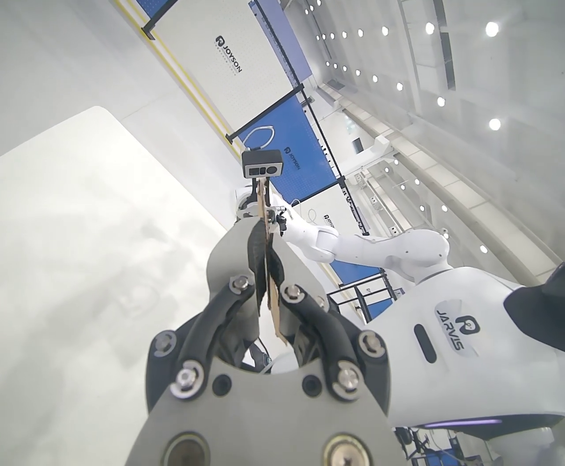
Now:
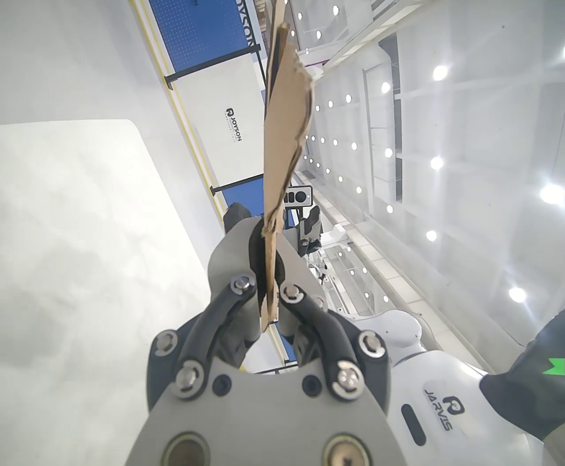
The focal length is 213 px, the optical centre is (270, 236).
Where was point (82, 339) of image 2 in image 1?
[117, 309]
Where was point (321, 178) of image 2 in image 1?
[351, 84]
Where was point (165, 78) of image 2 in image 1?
[143, 30]
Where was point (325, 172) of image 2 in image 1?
[354, 75]
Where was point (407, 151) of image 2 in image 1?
[453, 20]
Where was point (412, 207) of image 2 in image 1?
[469, 92]
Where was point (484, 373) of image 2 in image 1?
[516, 287]
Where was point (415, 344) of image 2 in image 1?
[440, 263]
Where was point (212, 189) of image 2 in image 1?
[229, 137]
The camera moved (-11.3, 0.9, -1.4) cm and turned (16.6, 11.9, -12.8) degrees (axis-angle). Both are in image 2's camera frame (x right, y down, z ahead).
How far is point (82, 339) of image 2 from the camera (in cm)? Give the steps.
Same point in image 1: (117, 309)
Lens distortion: too large to triangulate
Estimated depth ≈ 26.8 cm
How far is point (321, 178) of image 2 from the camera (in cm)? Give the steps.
Same point in image 1: (351, 84)
Lens distortion: too large to triangulate
Estimated depth ≈ 788.0 cm
